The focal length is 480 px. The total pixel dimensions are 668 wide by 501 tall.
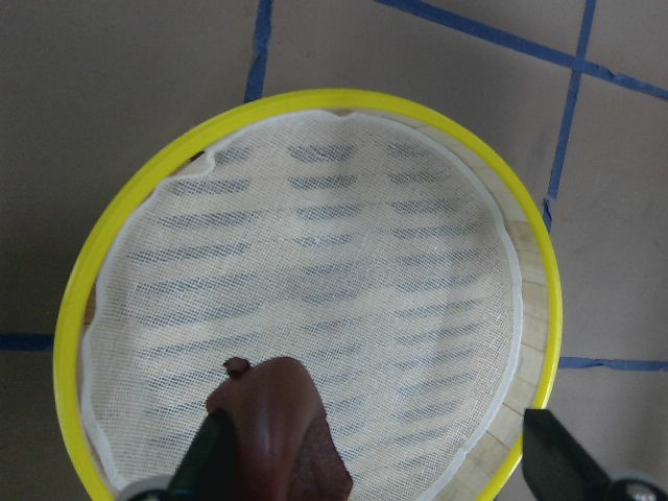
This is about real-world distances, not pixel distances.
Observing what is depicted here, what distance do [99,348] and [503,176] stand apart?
18.4 cm

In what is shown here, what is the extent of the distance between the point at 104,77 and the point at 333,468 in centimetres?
23.6

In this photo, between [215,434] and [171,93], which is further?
[171,93]

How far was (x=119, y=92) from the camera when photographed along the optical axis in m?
0.270

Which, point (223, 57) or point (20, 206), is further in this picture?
point (223, 57)

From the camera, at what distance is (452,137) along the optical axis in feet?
0.685

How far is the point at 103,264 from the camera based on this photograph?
0.583ft

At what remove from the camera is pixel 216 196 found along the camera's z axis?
0.204 meters

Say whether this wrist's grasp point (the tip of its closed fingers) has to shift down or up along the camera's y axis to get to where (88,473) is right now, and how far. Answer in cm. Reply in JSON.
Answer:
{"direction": "down", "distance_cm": 2.2}

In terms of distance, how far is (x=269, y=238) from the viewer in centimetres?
22.1

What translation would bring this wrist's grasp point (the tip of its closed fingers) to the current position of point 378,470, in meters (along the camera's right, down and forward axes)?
(0.010, 0.058, 0.096)

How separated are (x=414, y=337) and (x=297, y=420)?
0.403 ft

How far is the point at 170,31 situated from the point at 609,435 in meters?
0.488

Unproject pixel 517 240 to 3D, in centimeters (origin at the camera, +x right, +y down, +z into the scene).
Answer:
(9.2, -0.6, 24.8)

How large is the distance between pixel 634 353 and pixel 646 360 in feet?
0.065

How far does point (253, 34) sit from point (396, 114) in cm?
13.6

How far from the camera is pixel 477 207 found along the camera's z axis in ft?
0.814

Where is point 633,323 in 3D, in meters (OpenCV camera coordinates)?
(0.269, 0.064, 0.438)

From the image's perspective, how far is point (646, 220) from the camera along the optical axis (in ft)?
1.398

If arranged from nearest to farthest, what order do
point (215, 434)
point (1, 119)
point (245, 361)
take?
point (215, 434), point (245, 361), point (1, 119)

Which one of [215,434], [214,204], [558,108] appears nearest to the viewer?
[215,434]

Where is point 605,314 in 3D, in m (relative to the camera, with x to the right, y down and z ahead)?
(0.236, 0.055, 0.424)

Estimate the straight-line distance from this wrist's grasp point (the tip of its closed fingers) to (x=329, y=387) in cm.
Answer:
8.4

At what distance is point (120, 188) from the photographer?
27.7cm

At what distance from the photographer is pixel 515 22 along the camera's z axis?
13.85 inches

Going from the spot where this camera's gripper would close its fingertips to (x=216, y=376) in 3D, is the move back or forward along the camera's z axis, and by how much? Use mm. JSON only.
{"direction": "forward", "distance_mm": 59}

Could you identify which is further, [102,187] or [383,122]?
[102,187]
